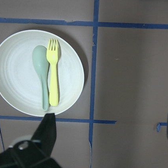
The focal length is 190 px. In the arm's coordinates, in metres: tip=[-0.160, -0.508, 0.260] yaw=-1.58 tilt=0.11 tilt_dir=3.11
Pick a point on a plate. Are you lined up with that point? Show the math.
Plate: at (13, 85)
Going straight down, the gripper lands at: (105, 52)
Offset right in the image: about -0.211 m
Offset up in the image: about -0.069 m
Image right, in the arm's axes = (cos(yaw), sin(yaw)) = (cos(-1.58), sin(-1.58)) = (-0.009, -1.000)
Image up, in the arm's axes = (-sin(yaw), cos(yaw)) = (1.000, -0.009)
Move = offset right * image right + offset up * image up = -0.211 * (-0.009, -1.000) + (-0.069) * (1.000, -0.009) = (-0.067, 0.212) m
Target = tip + move = (-0.160, -0.508) + (-0.067, 0.212) = (-0.227, -0.296) m
Length of the move = sqrt((-0.067)^2 + 0.212^2) = 0.222 m
Lined up (within 0.02 m)? 0.222 >= 0.02, so no
